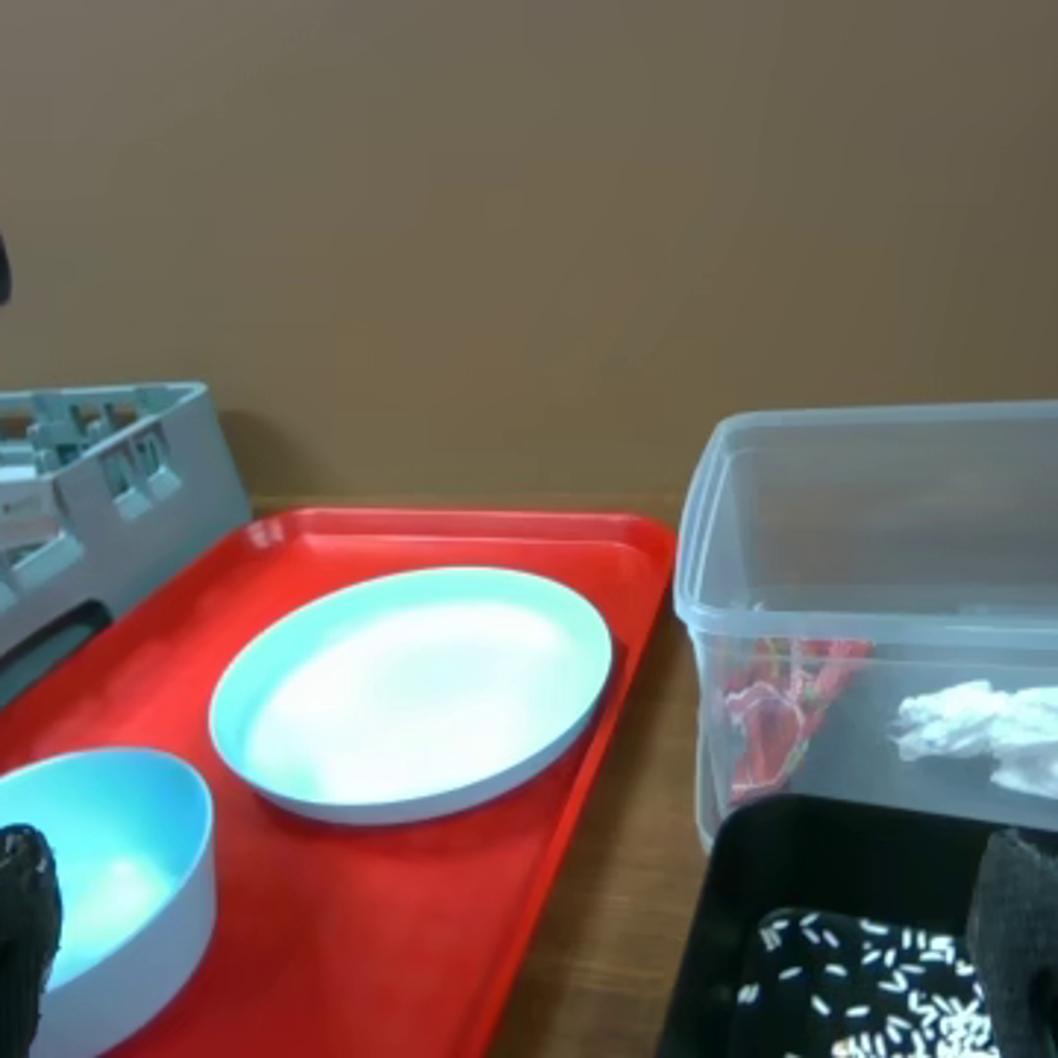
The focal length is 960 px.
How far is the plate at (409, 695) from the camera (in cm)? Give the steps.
Real size ≈ 18.3 cm
Opposite edges: (216, 745), (610, 647)
Apparent size = √((610 − 216)² + (745 − 647)²) = 406 px
Depth = focal length × real size ÷ apparent size = 960 × 18.3 ÷ 406 = 43.3 cm
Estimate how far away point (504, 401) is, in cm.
62.1
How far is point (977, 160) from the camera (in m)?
0.485
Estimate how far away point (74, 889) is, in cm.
35.4
